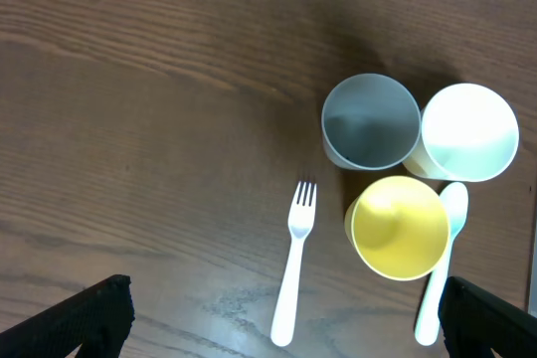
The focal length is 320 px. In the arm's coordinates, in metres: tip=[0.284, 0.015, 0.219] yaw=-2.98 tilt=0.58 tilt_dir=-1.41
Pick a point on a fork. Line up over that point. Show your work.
Fork: at (304, 200)
Where the gripper would land: (279, 240)
Error right in the image ~ 0.025 m
Error up in the image ~ 0.040 m
Image right, in the arm's axes = (cos(yaw), sin(yaw)) = (cos(-2.98), sin(-2.98)) = (-0.987, -0.161)
Image up, in the arm's axes = (-sin(yaw), cos(yaw)) = (0.161, -0.987)
Move = error right * image right + error up * image up = 0.025 * (-0.987, -0.161) + 0.040 * (0.161, -0.987) = (-0.018, -0.044) m
New position = tip + move = (0.284, 0.015) + (-0.018, -0.044) = (0.266, -0.029) m
Distance to move = sqrt((-0.018)**2 + (-0.044)**2) = 0.048 m
Lined up already (within 0.02 m)? 0.048 >= 0.02, so no
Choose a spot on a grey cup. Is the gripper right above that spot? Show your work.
Grey cup: at (371, 115)
Where the gripper would land: (279, 240)
Error right in the image ~ 0.087 m
Error up in the image ~ 0.122 m
Image right, in the arm's axes = (cos(yaw), sin(yaw)) = (cos(-2.98), sin(-2.98)) = (-0.987, -0.161)
Image up, in the arm's axes = (-sin(yaw), cos(yaw)) = (0.161, -0.987)
Move = error right * image right + error up * image up = 0.087 * (-0.987, -0.161) + 0.122 * (0.161, -0.987) = (-0.066, -0.134) m
New position = tip + move = (0.284, 0.015) + (-0.066, -0.134) = (0.218, -0.119) m
Distance to move = sqrt((-0.066)**2 + (-0.134)**2) = 0.149 m
Lined up (within 0.02 m)? 0.149 >= 0.02, so no
